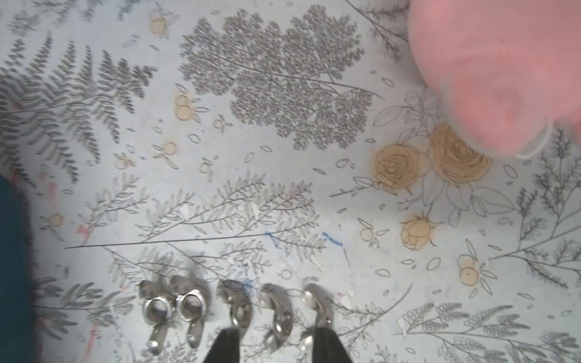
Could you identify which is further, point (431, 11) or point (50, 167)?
point (50, 167)

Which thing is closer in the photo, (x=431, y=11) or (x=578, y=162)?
(x=431, y=11)

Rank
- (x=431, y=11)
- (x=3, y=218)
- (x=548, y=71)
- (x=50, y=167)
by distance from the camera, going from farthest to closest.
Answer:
1. (x=50, y=167)
2. (x=3, y=218)
3. (x=431, y=11)
4. (x=548, y=71)

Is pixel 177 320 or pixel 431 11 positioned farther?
pixel 177 320

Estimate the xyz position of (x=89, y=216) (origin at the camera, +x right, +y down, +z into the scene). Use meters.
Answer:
(-0.132, 0.021, 0.196)

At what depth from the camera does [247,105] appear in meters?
0.20

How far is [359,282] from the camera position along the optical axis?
7.55 inches

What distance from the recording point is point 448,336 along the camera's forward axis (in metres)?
0.19

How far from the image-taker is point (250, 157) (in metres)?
0.20

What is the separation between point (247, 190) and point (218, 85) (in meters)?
0.07

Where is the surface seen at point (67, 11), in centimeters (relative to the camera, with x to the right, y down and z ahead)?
(-15.7, -11.2, 20.5)

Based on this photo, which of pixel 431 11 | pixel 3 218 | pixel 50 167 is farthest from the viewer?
pixel 50 167

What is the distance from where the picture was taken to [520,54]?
11.8cm

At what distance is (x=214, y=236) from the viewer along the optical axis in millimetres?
195

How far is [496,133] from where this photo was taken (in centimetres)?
11.7

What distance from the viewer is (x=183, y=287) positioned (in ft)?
0.60

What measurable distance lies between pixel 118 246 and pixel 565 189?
278 millimetres

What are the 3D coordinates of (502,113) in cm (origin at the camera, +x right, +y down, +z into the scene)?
(7.6, -2.3, 11.5)

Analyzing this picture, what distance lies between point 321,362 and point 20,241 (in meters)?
0.21

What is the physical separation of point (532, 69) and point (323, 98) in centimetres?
10.7

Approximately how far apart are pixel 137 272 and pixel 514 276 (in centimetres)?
23.0

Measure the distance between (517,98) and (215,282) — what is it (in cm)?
17.5

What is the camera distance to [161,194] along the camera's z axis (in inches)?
7.74
